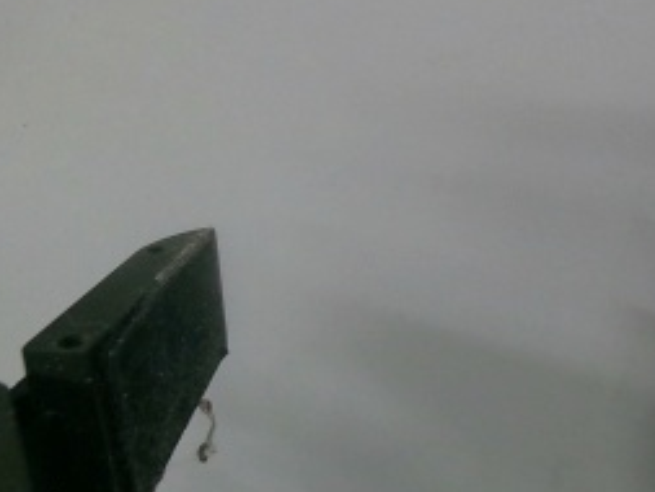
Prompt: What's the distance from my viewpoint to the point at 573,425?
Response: I'd say 9.8 cm.

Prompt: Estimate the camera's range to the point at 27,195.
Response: Estimated at 19.0 cm.

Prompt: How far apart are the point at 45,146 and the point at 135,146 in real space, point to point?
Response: Best guess: 3.9 cm.

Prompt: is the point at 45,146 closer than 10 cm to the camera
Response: no

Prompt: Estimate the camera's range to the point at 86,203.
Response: That's 17.8 cm.

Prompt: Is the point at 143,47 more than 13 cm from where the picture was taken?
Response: yes

